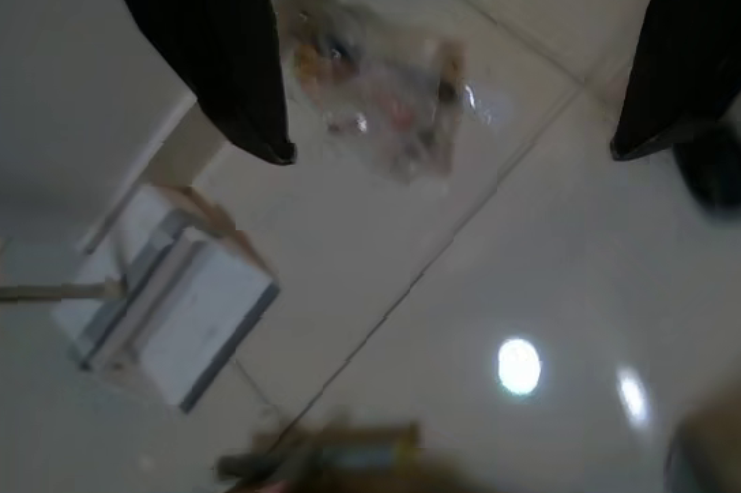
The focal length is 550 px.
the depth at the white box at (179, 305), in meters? 0.795
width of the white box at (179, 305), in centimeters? 24.4
